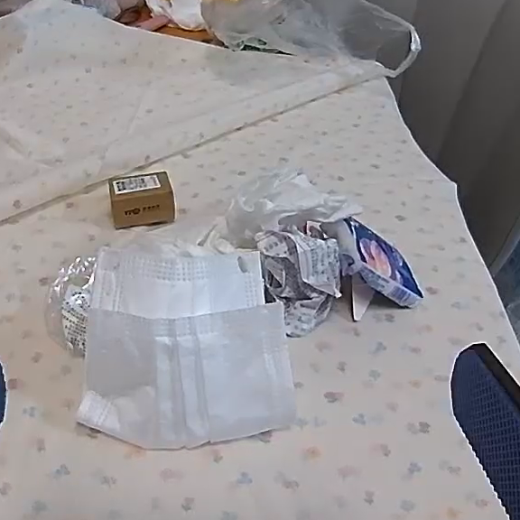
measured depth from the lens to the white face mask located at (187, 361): 25.5 cm.
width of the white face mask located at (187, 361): 9.8 cm.
